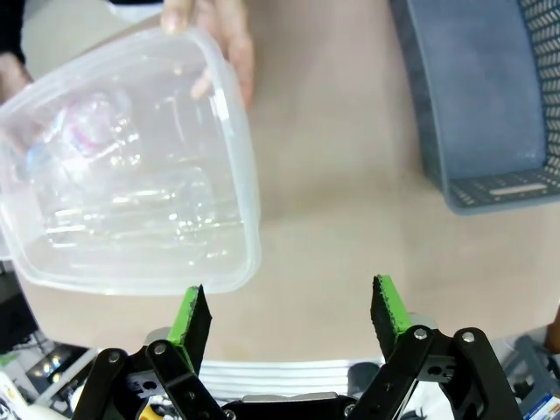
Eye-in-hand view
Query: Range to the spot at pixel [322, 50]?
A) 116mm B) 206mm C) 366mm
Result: C
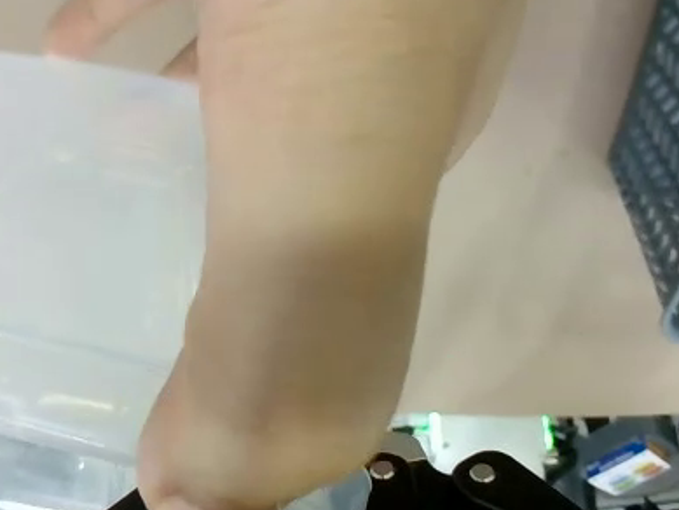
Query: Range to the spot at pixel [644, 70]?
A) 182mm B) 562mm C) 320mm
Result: C
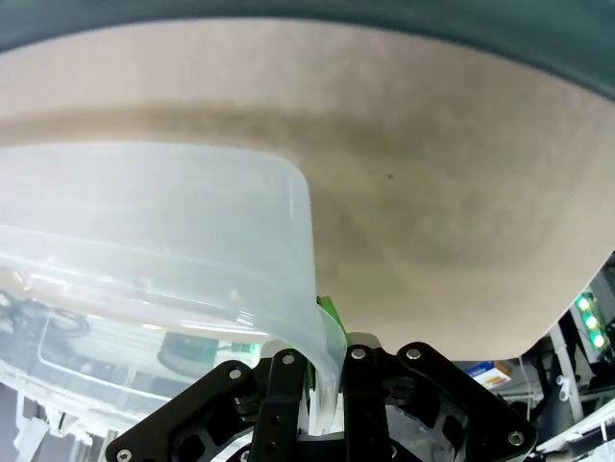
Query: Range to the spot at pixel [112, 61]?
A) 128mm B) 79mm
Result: A
